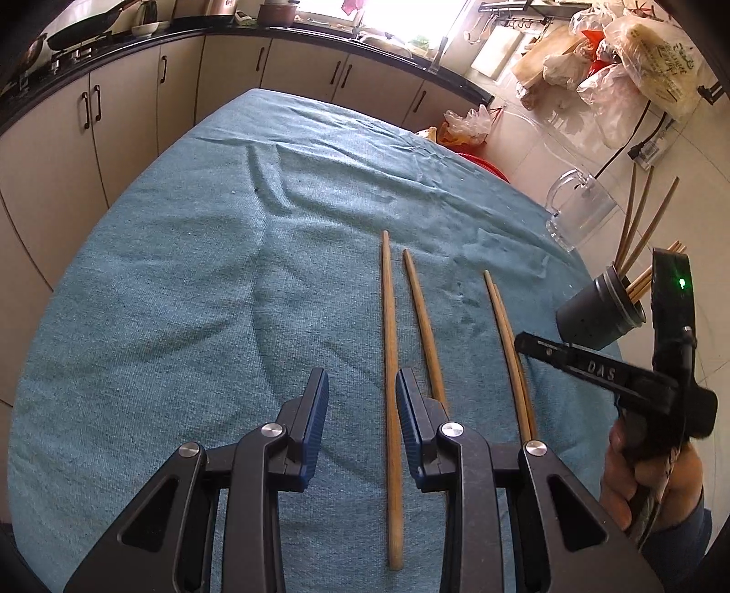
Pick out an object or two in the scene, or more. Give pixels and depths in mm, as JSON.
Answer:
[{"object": "teal cloth", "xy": [182, 297], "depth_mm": 139}]

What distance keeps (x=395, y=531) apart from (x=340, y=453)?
54mm

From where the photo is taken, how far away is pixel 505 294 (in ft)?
0.846

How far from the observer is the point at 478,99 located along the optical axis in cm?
100.2

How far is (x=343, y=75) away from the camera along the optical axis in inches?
37.90

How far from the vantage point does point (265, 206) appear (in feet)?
0.658

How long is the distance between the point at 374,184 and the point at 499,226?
0.608 feet

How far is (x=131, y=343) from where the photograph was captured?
112 mm

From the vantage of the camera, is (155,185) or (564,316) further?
(564,316)

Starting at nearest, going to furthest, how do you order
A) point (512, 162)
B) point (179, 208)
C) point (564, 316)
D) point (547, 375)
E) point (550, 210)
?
point (179, 208)
point (547, 375)
point (564, 316)
point (550, 210)
point (512, 162)

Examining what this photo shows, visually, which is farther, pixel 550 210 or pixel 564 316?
pixel 550 210

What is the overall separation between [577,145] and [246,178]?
0.898 meters

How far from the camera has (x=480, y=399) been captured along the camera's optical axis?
0.586 ft

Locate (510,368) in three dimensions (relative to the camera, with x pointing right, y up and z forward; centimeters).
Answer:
(12.1, -5.2, 20.3)

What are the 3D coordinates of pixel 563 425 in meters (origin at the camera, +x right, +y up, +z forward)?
(0.189, -0.114, 0.196)

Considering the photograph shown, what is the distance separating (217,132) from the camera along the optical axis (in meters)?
0.235

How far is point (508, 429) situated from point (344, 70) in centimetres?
139.4

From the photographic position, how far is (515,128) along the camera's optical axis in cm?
83.4
